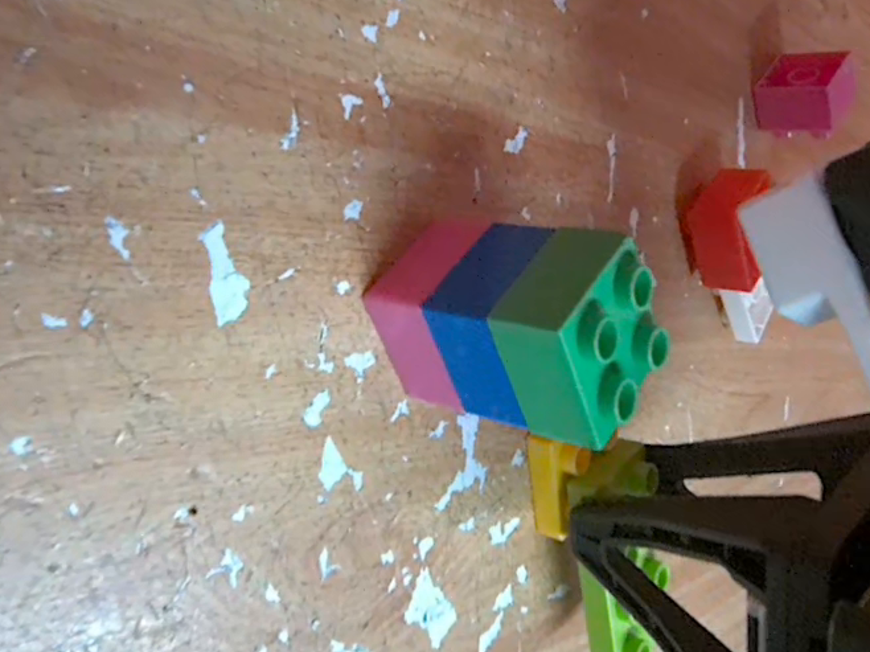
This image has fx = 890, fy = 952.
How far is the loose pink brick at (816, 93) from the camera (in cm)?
34.6
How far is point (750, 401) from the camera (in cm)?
39.5
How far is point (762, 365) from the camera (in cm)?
40.5
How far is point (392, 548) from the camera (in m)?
0.227
